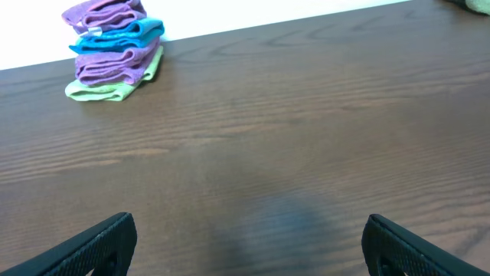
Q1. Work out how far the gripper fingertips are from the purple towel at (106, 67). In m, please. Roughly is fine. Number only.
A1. 0.40

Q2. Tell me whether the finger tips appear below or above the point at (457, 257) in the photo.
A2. above

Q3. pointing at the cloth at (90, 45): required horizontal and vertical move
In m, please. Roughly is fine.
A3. left: 0.25, up: 0.03

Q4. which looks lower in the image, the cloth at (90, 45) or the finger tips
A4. the finger tips

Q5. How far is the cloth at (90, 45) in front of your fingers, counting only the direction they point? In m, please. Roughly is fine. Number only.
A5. 0.35

